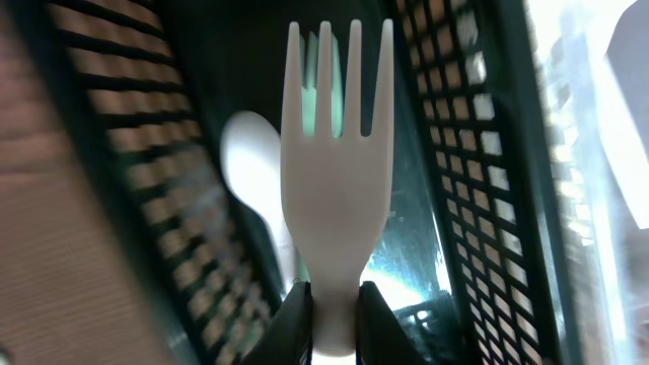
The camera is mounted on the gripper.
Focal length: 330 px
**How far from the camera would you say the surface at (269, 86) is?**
About 6.5 inches.

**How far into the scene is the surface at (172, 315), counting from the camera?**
About 4.1 inches.

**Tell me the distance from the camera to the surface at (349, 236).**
About 3.3 inches.

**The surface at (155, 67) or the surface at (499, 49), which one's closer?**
The surface at (499, 49).

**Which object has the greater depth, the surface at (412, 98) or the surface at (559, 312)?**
The surface at (412, 98).

